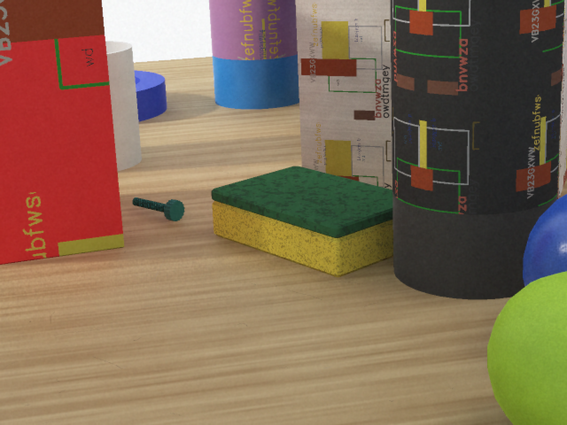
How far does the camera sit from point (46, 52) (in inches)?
21.23

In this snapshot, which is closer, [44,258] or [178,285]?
[178,285]

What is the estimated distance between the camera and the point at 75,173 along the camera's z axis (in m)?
0.560

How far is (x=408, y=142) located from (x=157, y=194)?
22.6 centimetres

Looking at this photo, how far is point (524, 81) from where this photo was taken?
0.466 metres

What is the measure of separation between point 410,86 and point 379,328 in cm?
10.6

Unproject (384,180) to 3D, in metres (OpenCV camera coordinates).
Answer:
(0.060, -0.019, 0.656)

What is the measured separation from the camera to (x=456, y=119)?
470mm

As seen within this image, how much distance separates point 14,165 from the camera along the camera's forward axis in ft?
1.804

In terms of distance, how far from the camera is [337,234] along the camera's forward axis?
51.7cm

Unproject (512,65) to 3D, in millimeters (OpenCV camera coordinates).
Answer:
(96, -61, 462)

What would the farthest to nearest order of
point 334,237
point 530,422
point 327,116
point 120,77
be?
point 120,77, point 327,116, point 334,237, point 530,422

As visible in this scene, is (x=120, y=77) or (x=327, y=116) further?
(x=120, y=77)

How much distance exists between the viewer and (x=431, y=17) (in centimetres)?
46.3

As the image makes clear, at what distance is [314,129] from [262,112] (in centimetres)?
21.8

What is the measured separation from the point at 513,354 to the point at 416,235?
154mm

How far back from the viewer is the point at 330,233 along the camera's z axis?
1.703 feet
